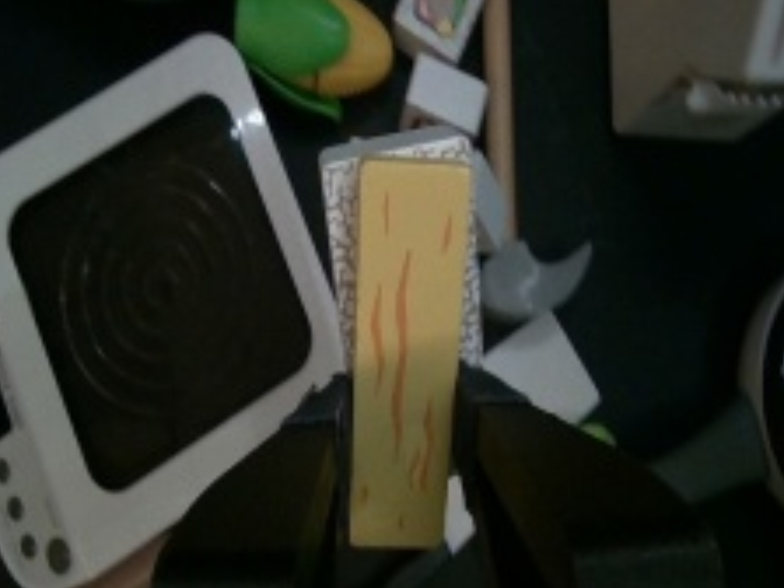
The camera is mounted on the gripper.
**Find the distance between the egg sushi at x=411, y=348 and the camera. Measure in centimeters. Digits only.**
13

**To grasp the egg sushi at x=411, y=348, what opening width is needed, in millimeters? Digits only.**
24

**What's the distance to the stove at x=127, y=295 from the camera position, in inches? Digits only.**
11

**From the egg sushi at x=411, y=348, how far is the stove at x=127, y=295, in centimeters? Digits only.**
20

